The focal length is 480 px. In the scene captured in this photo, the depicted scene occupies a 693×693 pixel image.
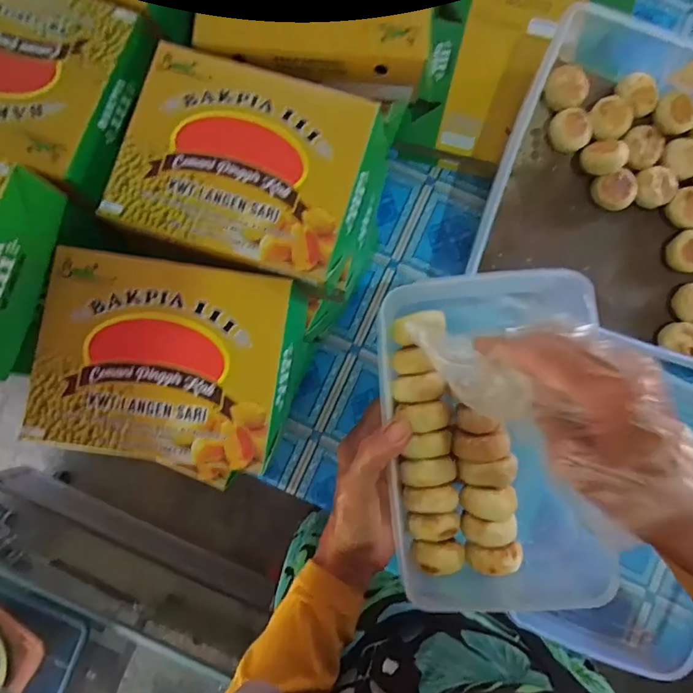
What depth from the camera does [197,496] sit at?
3.915 feet

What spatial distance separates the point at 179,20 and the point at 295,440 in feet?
1.221

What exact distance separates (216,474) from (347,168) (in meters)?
0.234

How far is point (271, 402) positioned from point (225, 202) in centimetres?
13.1

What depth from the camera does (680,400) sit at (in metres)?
0.496

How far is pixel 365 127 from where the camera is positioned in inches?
12.37

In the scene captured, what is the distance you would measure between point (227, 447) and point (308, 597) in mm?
119

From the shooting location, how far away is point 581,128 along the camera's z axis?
0.476 meters

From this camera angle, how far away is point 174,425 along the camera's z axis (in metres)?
0.302

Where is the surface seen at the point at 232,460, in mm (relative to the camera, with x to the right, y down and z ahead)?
(-72, 72, 304)

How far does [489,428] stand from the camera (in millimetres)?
349

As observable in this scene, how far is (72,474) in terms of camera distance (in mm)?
1232

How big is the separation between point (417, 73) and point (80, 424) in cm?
31.9

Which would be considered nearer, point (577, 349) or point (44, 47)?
point (577, 349)

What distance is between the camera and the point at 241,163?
0.312 m

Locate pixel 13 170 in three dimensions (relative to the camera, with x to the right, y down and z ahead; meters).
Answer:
(-0.184, -0.098, 0.267)

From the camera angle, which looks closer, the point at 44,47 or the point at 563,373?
the point at 563,373

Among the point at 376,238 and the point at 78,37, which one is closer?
the point at 78,37

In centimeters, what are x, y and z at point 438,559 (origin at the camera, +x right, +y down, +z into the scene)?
(6.8, 15.7, 35.6)

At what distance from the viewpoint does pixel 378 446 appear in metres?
0.315

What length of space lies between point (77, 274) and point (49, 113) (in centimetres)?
10.7

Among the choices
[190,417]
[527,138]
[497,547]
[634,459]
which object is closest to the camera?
[634,459]

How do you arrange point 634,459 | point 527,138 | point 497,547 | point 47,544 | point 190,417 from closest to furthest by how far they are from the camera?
point 634,459, point 190,417, point 497,547, point 527,138, point 47,544
